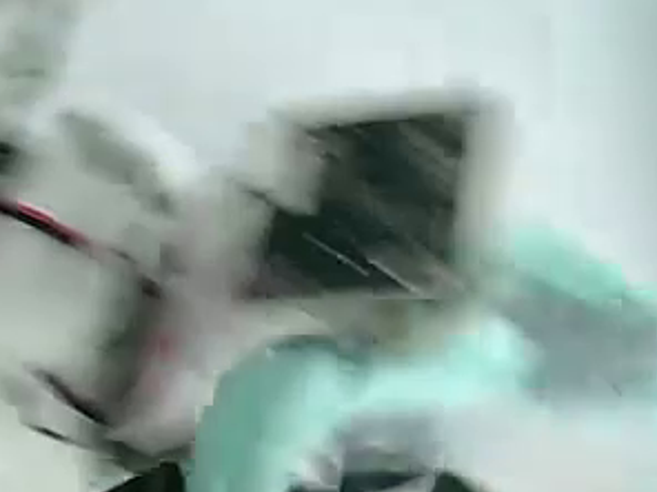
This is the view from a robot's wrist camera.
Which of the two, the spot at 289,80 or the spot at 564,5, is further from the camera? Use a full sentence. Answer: From the camera's viewpoint, the farther of the spot at 289,80 and the spot at 564,5 is the spot at 564,5.
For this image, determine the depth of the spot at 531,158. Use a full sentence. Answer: The distance between the lens and the spot at 531,158 is 48.3 centimeters.
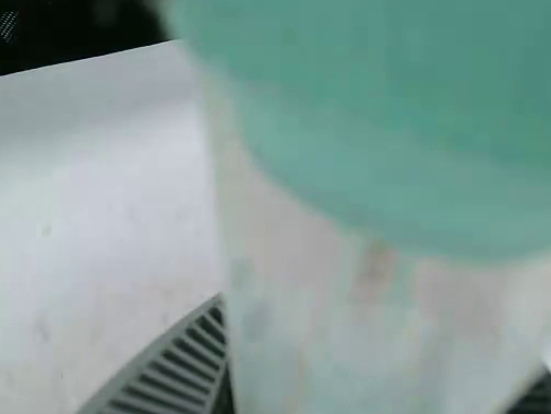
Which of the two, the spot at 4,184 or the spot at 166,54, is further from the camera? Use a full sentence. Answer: From the camera's viewpoint, the farther of the spot at 4,184 and the spot at 166,54 is the spot at 166,54.
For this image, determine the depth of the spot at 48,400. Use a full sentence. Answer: The distance between the lens and the spot at 48,400 is 22.6 centimeters.
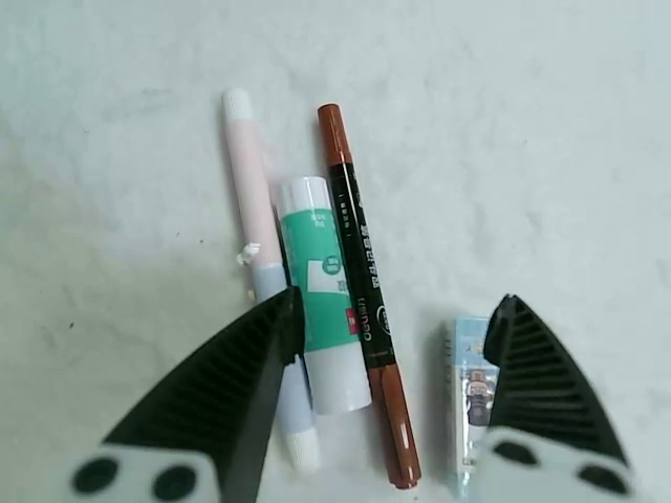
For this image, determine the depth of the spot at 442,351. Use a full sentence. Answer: The distance between the lens and the spot at 442,351 is 17.8 centimeters.
